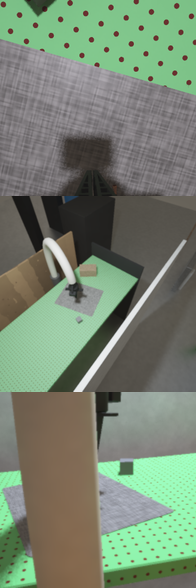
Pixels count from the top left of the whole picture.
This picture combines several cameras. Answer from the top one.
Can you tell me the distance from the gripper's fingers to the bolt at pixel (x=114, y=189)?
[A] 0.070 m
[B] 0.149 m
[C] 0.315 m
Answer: [A]
